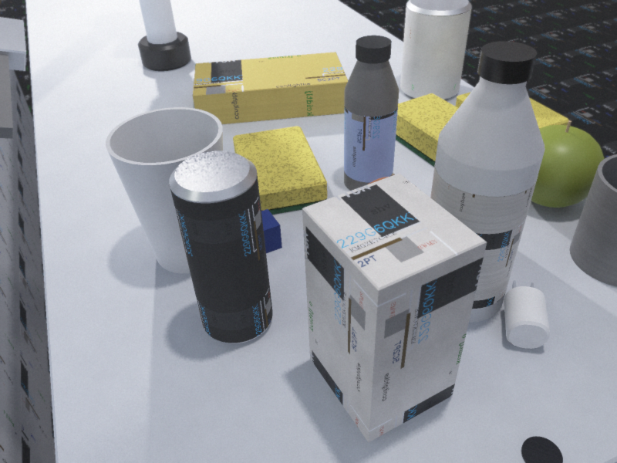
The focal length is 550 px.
- depth from camera for the box seen at [271, 87]
Give it in centimeters. Round it. Return JSON.
- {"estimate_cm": 63}
- depth from camera for the charger seen at [526, 317]
Give it in centimeters. Round it. Return JSON.
- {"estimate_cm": 37}
- depth from camera for the point at [20, 196]
Give it in centimeters. Round it. Return JSON.
- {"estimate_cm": 132}
- depth from camera for the point at [366, 72]
Give it in centimeters. Round it. Return JSON.
- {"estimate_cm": 47}
- depth from camera for the can seen at [224, 243]
Give it in centimeters. Round it. Return JSON.
- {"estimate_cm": 33}
